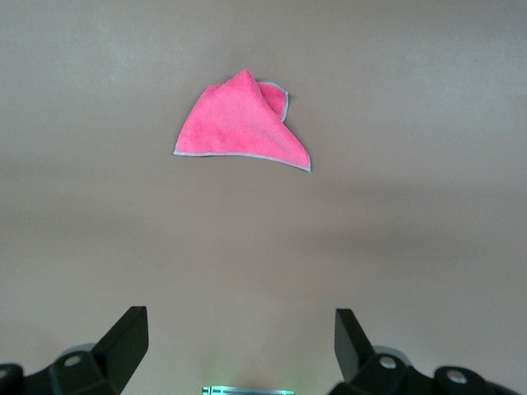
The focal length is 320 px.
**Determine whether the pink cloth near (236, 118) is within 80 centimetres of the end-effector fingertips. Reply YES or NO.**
YES

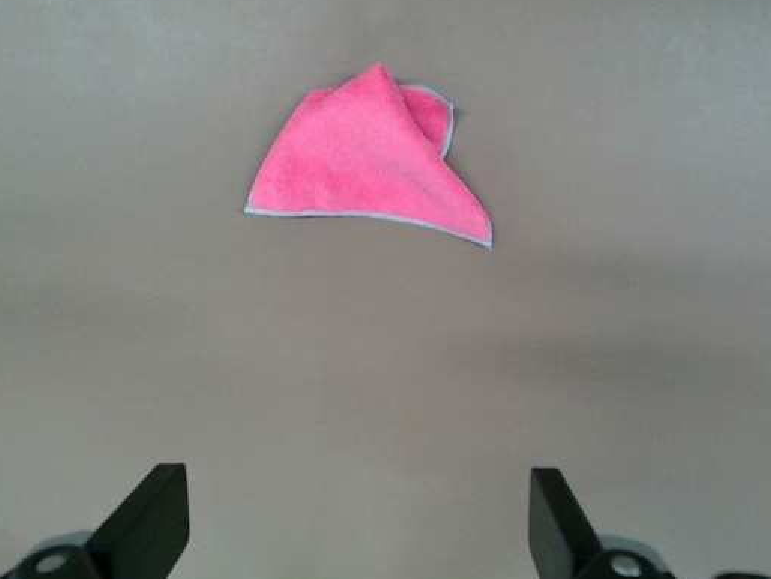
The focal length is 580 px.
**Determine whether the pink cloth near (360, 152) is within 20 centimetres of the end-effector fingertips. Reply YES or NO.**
NO

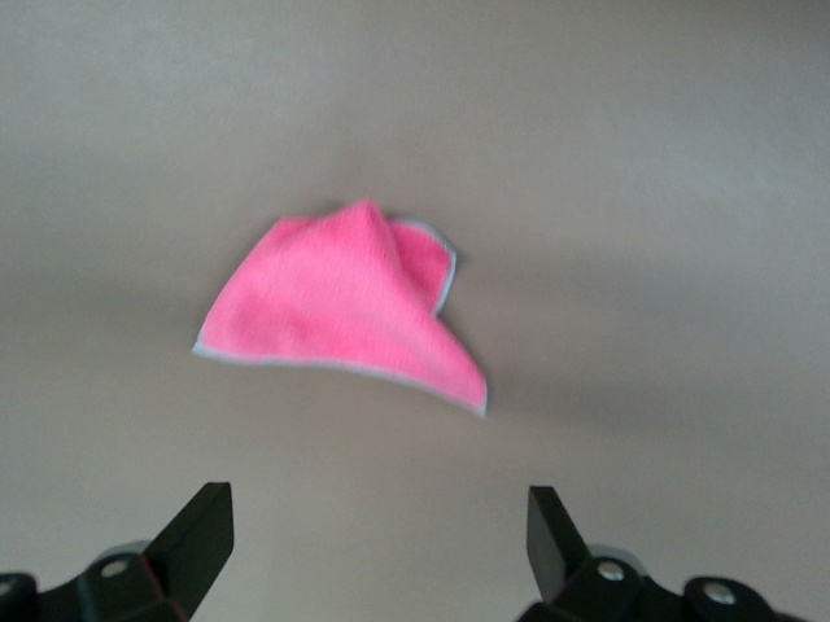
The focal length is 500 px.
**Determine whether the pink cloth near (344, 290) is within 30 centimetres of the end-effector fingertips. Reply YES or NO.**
YES

